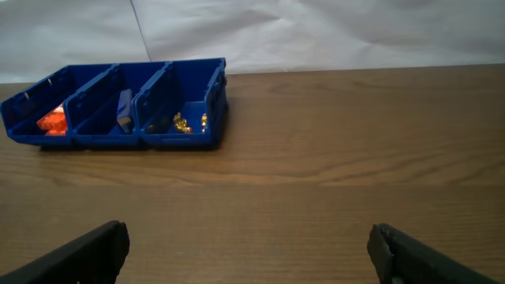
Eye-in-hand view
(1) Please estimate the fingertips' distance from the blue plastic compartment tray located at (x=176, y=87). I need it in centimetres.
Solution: 40.0 cm
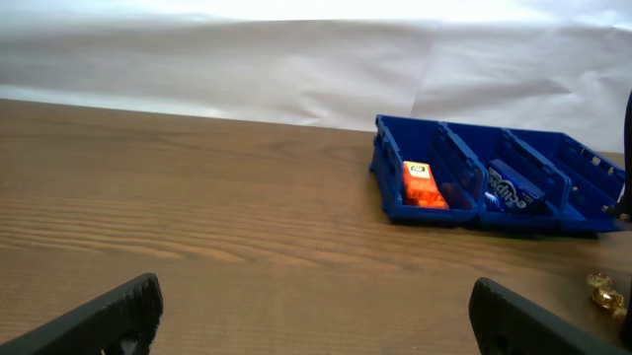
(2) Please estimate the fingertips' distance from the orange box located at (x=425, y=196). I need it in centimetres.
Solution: 32.6 cm
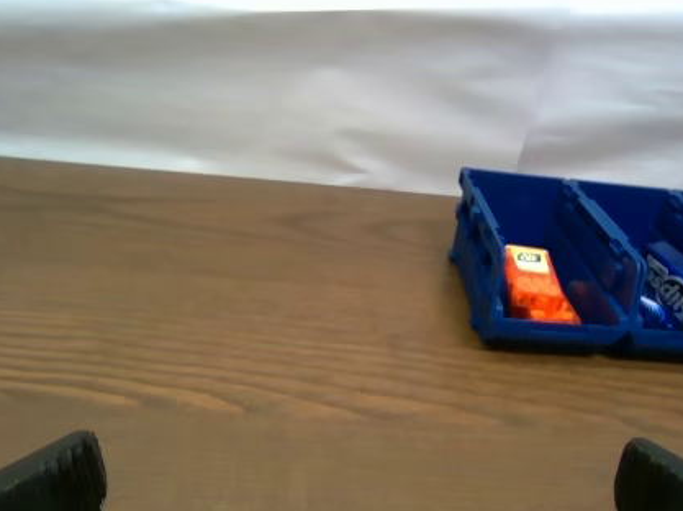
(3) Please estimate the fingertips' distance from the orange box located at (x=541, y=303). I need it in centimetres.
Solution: 32.6 cm
